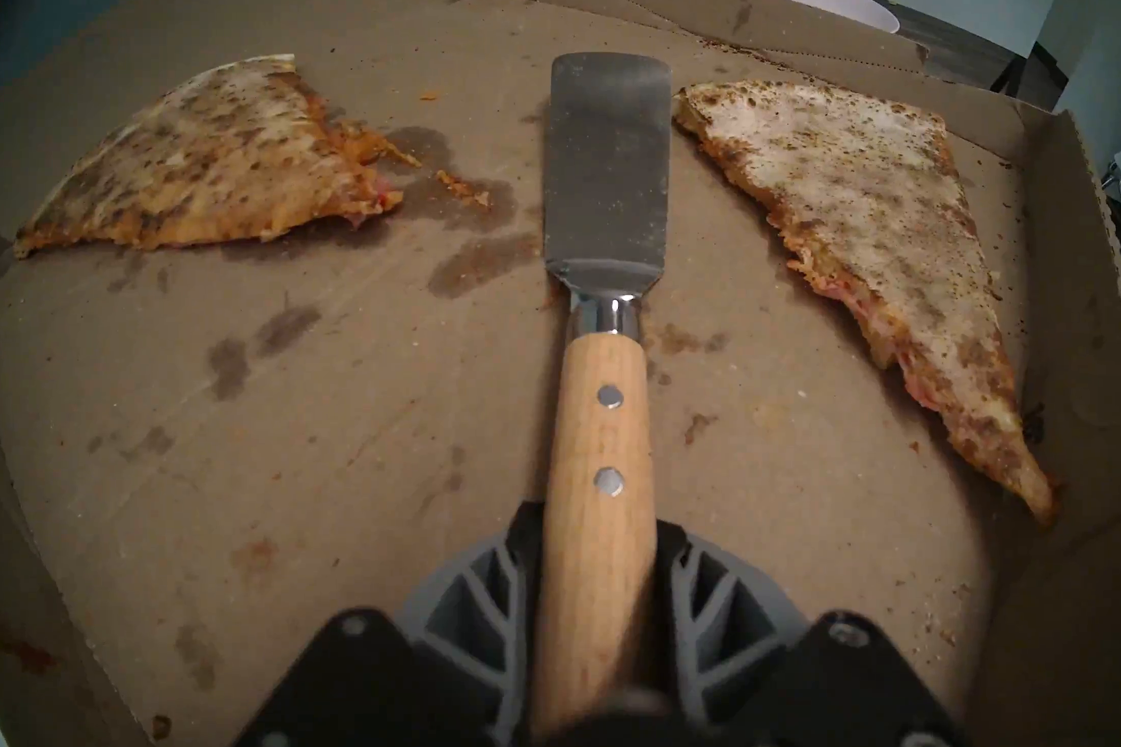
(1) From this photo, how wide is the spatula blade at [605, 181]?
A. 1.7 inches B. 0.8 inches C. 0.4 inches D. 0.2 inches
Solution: A.
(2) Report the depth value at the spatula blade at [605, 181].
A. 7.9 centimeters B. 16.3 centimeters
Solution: B.
